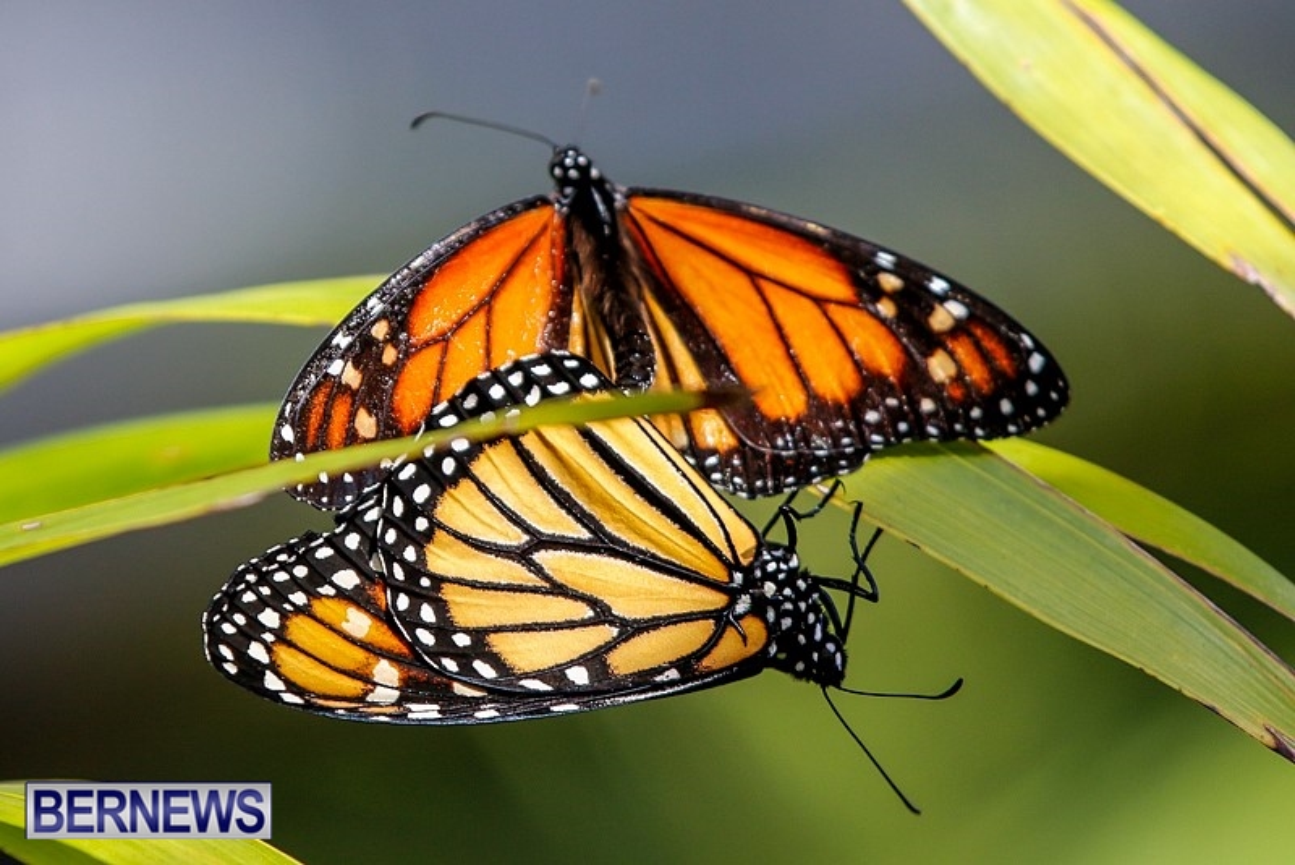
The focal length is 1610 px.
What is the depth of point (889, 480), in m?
0.14
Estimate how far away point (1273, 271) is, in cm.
13.3
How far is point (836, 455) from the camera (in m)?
0.15
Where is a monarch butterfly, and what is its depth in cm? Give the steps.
Position in the image: (679, 329)
Edges: (342, 323), (1054, 362)
Size in the image = sqrt((1054 - 342)^2 + (362 - 323)^2) = 713 px
True size ≈ 7.0 cm
Depth = focal length * true size / size in the image = 1610 * 7.0 / 713 = 15.8 cm
